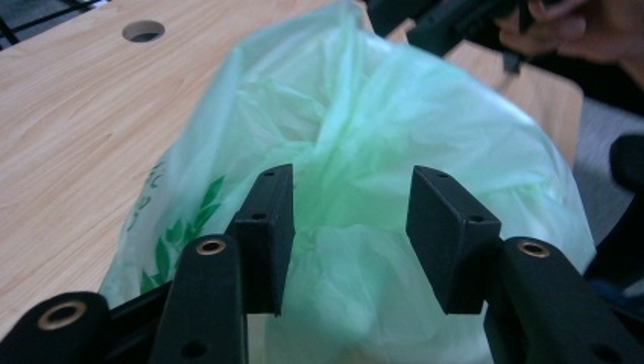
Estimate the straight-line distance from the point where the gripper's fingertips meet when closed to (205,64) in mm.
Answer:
338

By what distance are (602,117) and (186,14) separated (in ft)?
5.350

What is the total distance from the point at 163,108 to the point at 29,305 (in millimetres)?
200

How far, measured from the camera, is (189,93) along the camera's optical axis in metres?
0.353

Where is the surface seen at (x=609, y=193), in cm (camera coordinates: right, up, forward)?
(99.8, -3.8, 113.5)

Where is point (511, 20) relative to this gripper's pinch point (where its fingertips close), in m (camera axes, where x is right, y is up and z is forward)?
(0.113, 0.113, 0.098)

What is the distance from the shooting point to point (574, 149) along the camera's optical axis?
14.12 inches

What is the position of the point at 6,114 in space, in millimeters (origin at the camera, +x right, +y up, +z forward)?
(-303, 65, 315)

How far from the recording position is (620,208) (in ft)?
3.617

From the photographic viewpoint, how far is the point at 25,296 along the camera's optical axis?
226 millimetres

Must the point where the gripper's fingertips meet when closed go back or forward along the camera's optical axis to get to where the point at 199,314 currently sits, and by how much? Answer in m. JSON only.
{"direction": "back", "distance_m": 0.060}

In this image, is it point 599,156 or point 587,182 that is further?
point 599,156

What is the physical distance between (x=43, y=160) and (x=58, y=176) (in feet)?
0.087

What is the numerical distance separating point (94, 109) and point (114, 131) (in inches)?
1.54

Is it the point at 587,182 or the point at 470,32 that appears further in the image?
the point at 587,182

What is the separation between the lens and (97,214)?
264mm

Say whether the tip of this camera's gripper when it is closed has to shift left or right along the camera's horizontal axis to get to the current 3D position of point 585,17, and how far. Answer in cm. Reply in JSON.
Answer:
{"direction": "right", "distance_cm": 15.6}

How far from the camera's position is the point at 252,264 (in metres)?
0.076

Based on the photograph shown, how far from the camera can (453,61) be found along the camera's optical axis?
429mm

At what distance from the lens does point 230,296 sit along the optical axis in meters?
0.057

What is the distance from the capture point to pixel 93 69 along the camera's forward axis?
0.362 meters

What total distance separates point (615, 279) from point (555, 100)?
0.246m

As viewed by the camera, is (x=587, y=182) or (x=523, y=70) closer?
(x=523, y=70)

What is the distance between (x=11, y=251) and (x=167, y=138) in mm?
144

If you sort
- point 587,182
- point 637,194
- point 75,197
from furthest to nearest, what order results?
point 587,182 > point 637,194 > point 75,197

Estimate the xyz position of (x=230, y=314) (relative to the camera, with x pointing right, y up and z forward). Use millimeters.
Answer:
(-15, -21, 53)

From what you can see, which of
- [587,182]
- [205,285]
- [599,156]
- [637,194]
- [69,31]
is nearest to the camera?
[205,285]
